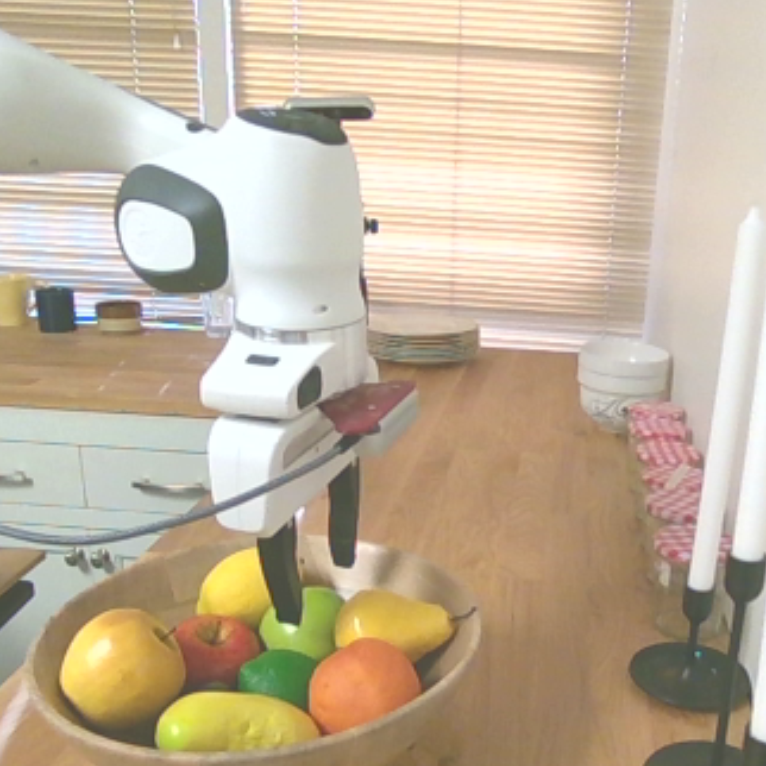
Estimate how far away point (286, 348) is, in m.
0.60
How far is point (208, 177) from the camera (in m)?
0.59
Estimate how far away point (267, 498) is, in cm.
58.7
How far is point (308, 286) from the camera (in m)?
0.59
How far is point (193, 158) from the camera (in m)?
0.59
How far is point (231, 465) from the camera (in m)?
0.58
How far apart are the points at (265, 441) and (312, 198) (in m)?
0.15
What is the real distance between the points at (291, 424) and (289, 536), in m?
0.09
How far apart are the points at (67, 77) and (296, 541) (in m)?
0.40
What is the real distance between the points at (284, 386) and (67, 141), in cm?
32.2
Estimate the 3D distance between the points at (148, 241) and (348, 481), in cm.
22.8
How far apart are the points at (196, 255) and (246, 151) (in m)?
0.07
